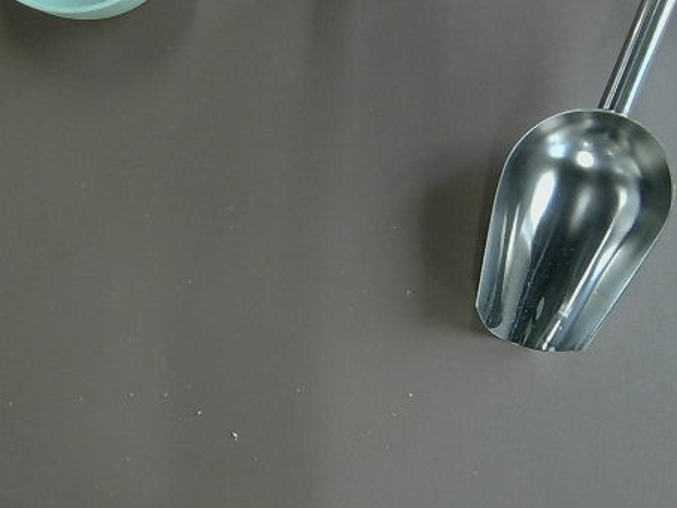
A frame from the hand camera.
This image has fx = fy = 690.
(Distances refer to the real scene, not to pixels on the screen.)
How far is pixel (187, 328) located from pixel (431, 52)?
238 mm
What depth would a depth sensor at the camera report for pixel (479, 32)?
442 mm
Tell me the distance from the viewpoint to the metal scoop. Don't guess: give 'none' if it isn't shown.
412 mm
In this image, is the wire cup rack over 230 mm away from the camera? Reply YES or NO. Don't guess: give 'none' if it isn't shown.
none
